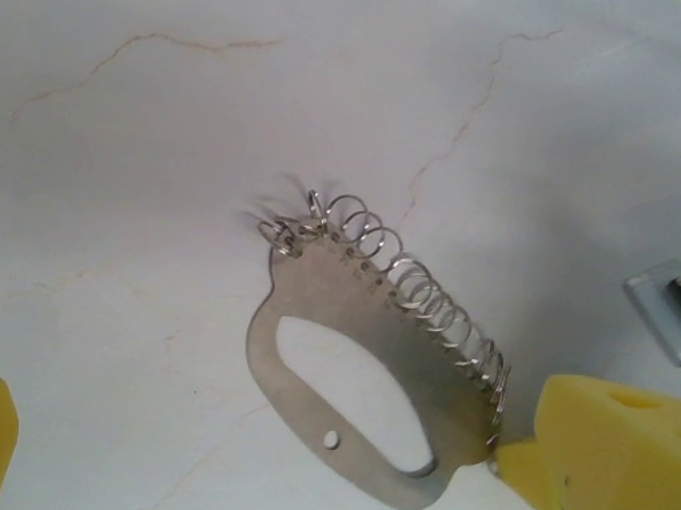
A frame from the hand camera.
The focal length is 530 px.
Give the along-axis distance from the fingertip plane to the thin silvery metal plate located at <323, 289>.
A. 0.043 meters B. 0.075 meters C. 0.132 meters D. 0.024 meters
C. 0.132 meters
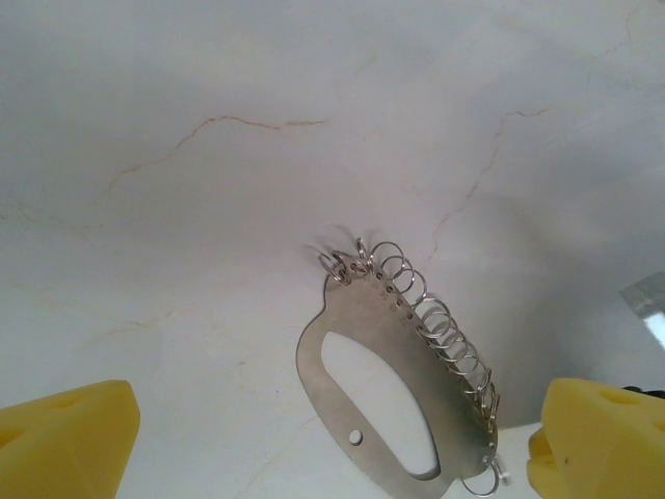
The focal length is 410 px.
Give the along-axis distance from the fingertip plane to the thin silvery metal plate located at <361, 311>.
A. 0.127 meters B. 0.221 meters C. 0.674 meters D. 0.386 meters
A. 0.127 meters
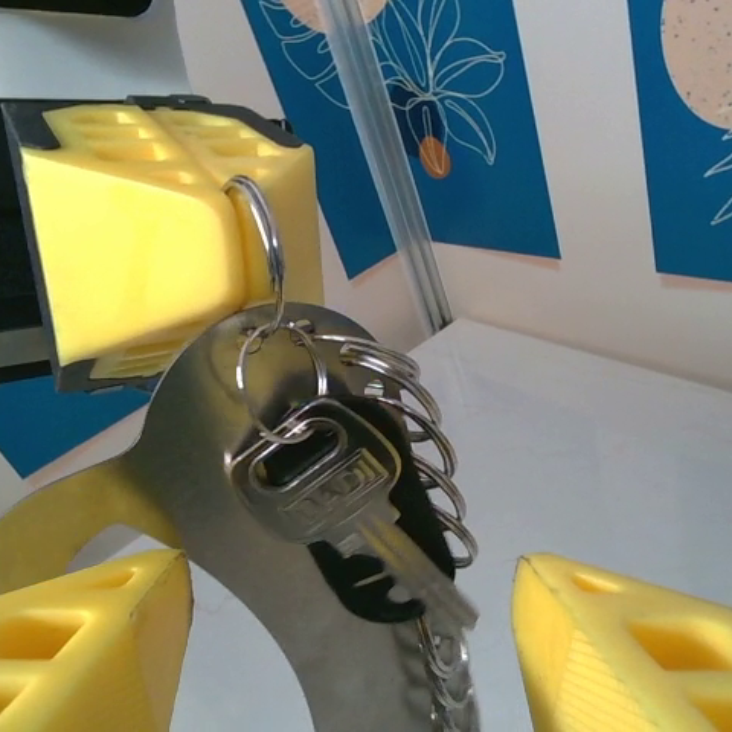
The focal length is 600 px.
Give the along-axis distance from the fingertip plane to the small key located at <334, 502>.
0.006 meters
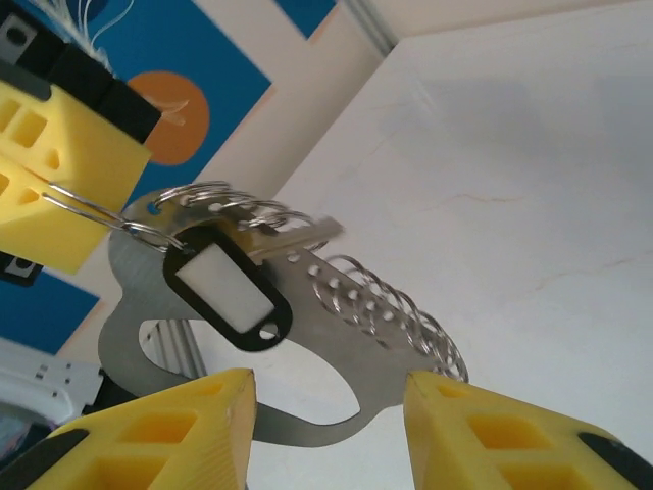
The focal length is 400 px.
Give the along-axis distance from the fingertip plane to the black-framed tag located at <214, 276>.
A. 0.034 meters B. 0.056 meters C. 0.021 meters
A. 0.034 meters
